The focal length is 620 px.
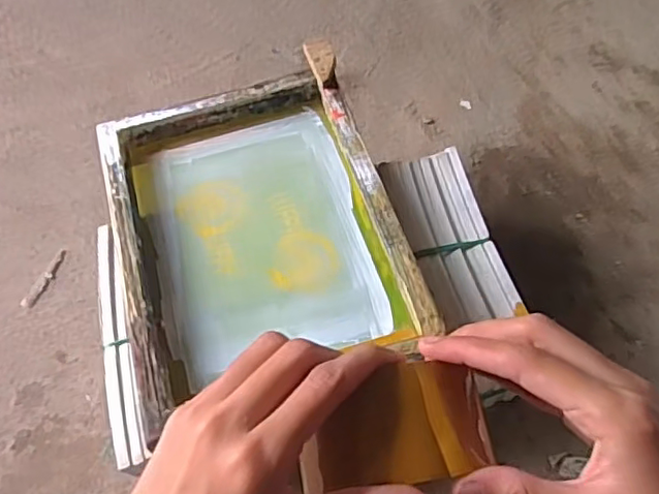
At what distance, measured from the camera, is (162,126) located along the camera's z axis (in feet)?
2.459

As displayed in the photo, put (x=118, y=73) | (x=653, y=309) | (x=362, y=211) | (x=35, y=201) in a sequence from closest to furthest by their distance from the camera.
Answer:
(x=362, y=211)
(x=653, y=309)
(x=35, y=201)
(x=118, y=73)

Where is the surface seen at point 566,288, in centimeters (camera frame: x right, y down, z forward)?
(31.2, 5.5, 81.7)

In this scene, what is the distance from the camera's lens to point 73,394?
2.443ft

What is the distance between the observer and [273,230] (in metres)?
0.692

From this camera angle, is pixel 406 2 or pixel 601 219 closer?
pixel 601 219

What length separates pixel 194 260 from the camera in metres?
0.676

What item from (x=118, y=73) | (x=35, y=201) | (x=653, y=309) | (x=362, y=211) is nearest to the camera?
(x=362, y=211)

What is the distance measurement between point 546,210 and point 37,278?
696 mm

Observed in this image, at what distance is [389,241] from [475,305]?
4.42 inches

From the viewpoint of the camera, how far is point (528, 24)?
1051 mm

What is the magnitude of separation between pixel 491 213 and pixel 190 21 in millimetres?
603

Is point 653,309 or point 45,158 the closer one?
point 653,309

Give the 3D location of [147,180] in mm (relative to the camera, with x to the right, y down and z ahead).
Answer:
(-215, -79, 733)

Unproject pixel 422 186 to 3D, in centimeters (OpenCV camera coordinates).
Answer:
(10.8, -7.0, 71.7)

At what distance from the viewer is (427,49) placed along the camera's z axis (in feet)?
3.355

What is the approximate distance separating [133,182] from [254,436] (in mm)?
566

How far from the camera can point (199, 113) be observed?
74.7 centimetres

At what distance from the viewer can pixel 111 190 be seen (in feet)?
2.250

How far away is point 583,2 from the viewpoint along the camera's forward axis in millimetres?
1075

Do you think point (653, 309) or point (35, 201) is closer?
point (653, 309)

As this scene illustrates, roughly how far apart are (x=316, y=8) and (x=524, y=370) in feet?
3.111

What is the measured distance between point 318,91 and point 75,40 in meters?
0.519
